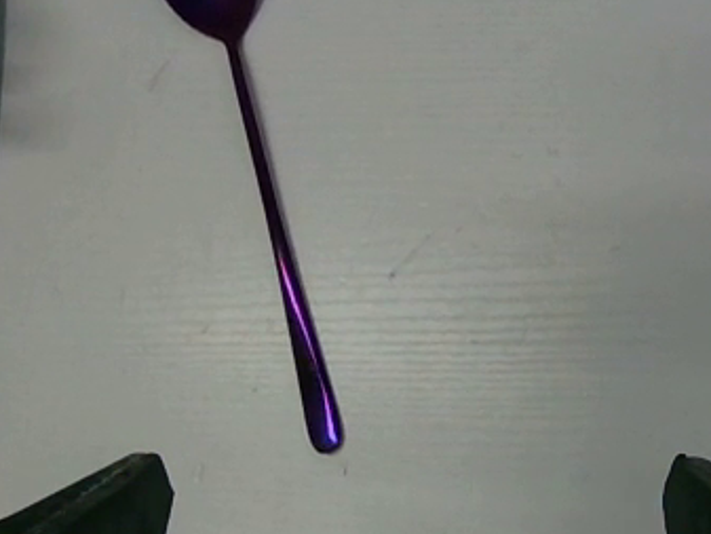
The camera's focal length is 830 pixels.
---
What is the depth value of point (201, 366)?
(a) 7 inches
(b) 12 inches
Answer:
b
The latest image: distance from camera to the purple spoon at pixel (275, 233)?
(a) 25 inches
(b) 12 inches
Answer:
b
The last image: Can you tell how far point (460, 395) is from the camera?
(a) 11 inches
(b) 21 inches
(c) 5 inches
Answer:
a
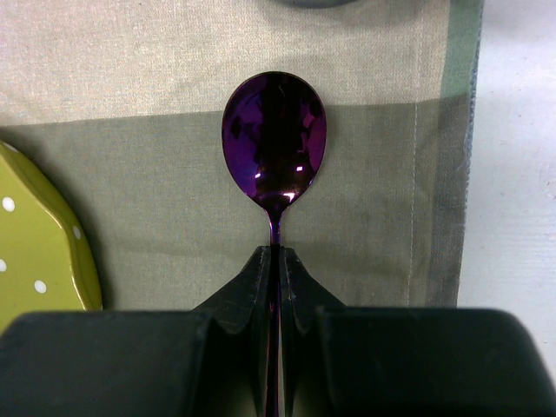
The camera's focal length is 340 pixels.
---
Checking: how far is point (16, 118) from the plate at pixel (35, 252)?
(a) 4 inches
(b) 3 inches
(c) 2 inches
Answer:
b
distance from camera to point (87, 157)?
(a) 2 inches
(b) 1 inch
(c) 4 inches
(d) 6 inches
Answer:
d
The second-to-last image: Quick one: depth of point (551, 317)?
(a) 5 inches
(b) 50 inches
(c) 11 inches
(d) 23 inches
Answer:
c
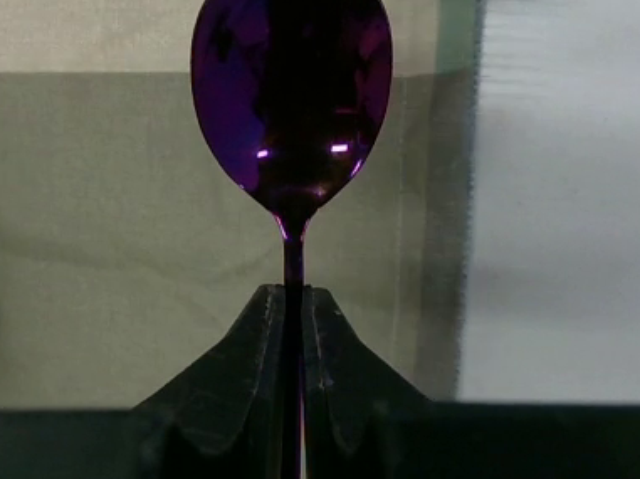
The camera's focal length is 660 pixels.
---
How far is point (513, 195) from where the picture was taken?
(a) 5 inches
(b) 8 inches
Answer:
b
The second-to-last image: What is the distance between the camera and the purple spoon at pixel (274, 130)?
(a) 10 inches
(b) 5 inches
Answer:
b
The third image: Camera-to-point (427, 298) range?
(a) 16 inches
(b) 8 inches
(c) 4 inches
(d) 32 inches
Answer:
b
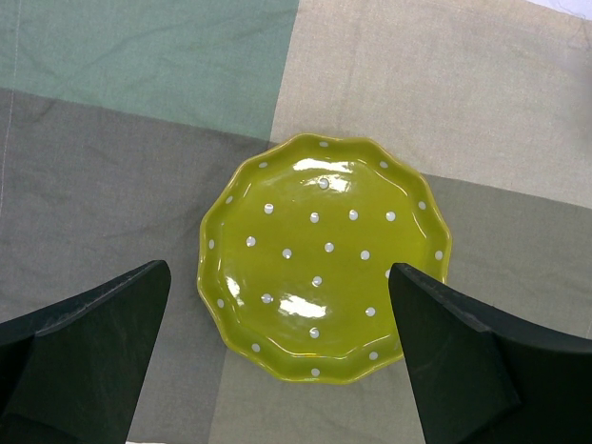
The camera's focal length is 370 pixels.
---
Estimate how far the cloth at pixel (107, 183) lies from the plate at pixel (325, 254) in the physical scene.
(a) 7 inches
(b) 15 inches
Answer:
a
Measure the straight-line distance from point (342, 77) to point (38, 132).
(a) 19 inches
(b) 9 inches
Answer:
b
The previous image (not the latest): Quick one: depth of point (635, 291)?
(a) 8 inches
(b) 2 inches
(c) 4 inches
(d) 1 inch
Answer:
a
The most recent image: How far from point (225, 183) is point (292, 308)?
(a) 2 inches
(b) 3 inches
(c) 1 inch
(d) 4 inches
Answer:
d
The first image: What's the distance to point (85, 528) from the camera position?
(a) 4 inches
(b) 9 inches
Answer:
a
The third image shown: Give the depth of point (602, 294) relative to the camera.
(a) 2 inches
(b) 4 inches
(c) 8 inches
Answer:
c
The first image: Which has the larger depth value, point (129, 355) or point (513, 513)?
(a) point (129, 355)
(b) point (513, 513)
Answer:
a
